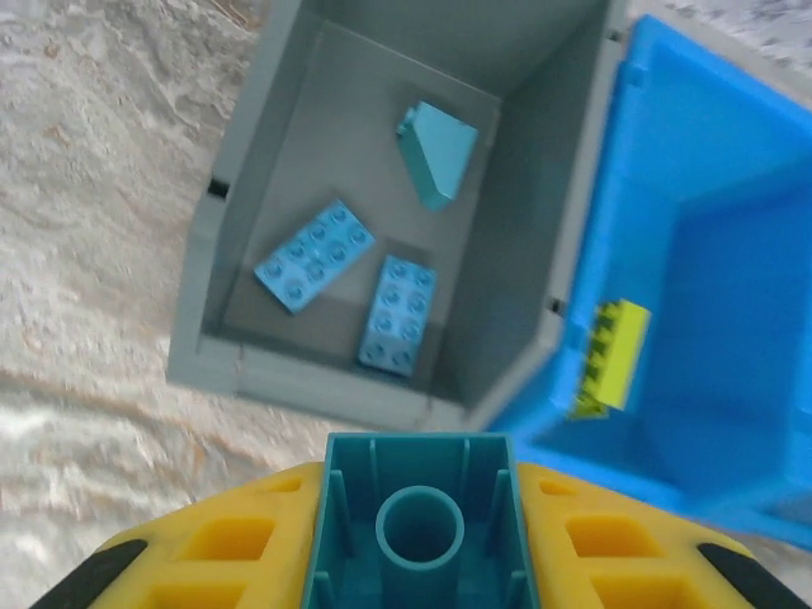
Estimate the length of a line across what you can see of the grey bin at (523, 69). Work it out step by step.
Physical size ≈ 15.1 cm
Edge pixels: (219, 152), (582, 233)
Apparent size = sqrt((582 - 219)^2 + (233 - 152)^2) = 372 px
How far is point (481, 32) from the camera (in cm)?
28.8
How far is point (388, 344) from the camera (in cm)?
28.4
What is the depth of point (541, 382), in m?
0.22
